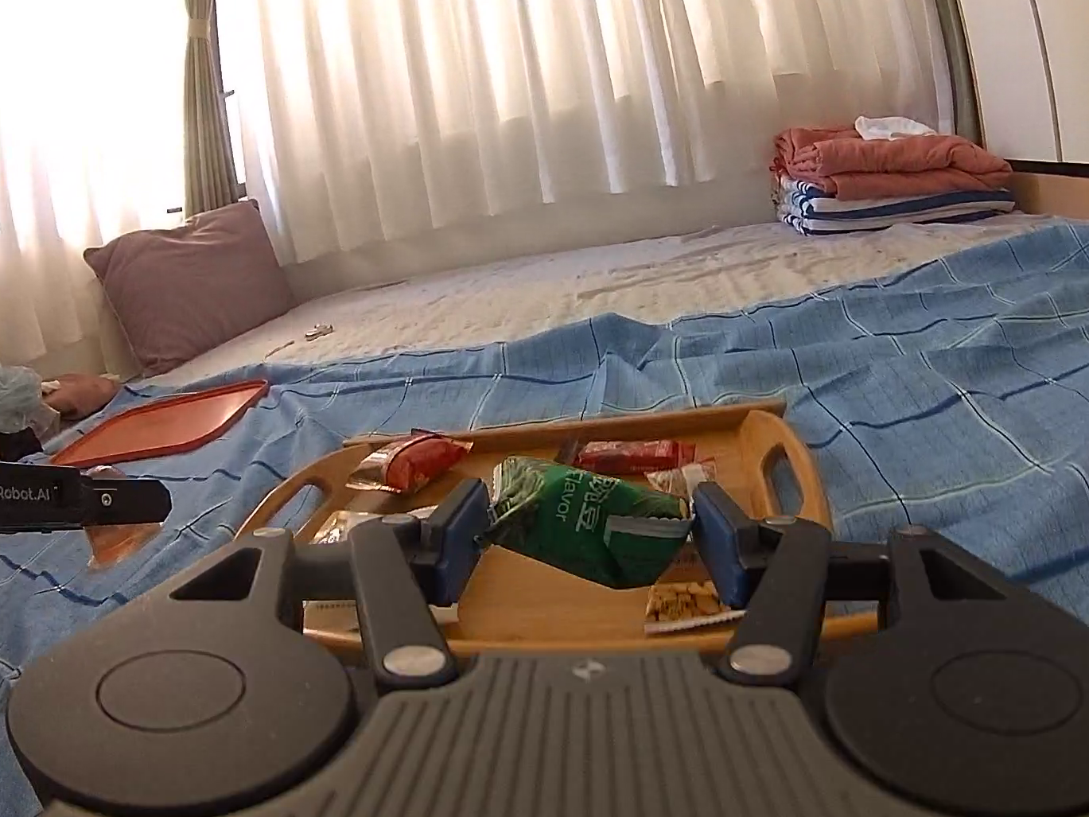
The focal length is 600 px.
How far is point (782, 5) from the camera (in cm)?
143.5
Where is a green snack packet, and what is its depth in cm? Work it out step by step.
Location: (590, 518)
Endpoints: (574, 574), (598, 475)
Size in the image = sqrt((598 - 574)^2 + (574 - 475)^2) = 102 px
Physical size: about 2.4 cm
Distance from the camera = focal length * physical size / size in the image = 600 * 2.4 / 102 = 14.1 cm
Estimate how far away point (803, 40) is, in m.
1.463
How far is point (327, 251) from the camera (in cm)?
172.0
